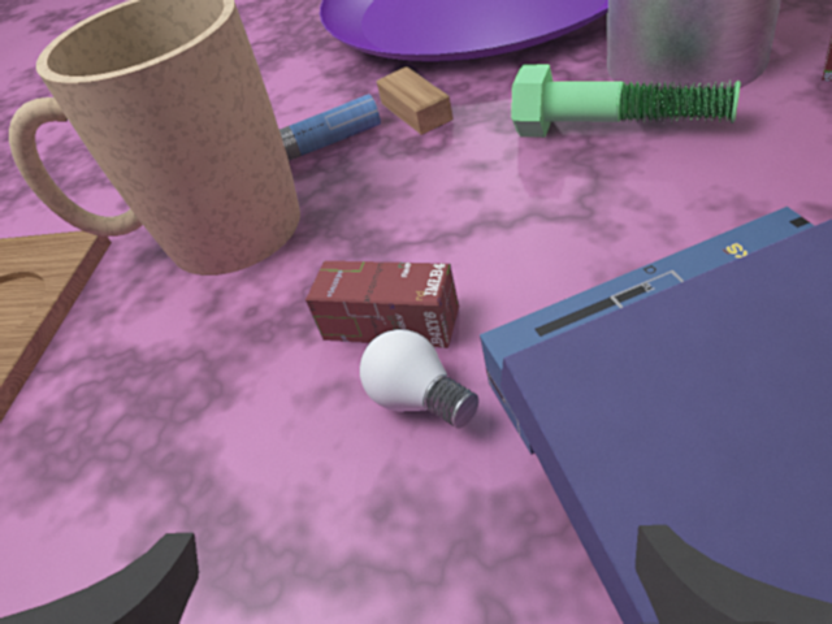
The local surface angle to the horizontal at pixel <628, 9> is 90°.
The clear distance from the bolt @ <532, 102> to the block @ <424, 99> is 4.0 centimeters.
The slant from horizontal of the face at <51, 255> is 0°.
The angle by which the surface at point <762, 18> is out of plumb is 0°.
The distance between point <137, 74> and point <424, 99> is 16.8 centimeters.
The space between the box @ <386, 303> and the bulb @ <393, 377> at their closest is 0.8 centimeters.
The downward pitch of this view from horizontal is 45°.
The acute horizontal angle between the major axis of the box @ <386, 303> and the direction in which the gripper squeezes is 15°.
